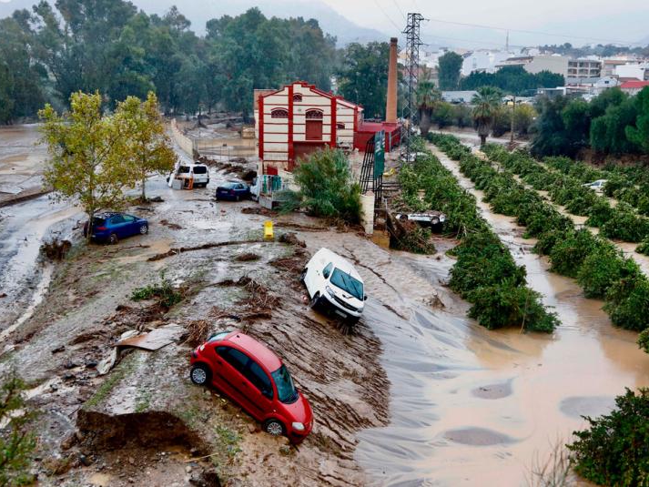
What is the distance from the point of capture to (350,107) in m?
55.1

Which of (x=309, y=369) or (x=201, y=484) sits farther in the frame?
(x=309, y=369)

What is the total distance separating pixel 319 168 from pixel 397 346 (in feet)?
46.6

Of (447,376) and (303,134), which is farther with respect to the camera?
(303,134)

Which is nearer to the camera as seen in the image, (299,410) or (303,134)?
(299,410)

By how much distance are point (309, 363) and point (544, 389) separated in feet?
22.2

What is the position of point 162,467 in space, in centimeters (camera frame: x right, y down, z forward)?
(-265, 367, 1049)

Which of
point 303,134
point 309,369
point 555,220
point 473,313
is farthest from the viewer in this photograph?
point 303,134

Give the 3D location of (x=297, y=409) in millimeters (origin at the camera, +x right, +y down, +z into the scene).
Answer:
(-504, 3055, 11833)

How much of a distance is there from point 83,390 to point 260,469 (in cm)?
456

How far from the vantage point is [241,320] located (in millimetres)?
16079

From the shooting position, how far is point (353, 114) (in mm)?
55238

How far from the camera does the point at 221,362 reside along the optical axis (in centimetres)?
1197

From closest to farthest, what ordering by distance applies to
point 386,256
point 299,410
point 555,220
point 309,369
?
point 299,410 < point 309,369 < point 386,256 < point 555,220

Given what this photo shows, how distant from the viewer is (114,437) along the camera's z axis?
36.1 feet

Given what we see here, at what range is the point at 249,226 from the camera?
29679 mm

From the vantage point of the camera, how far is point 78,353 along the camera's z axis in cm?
1497

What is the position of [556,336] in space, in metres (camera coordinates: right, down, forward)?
(7.94, 3.18, 22.01)

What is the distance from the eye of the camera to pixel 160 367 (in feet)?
42.6

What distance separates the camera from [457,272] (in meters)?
26.5

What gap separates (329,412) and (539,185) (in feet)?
155

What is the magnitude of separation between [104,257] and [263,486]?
57.2 feet

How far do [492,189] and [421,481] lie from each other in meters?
40.8
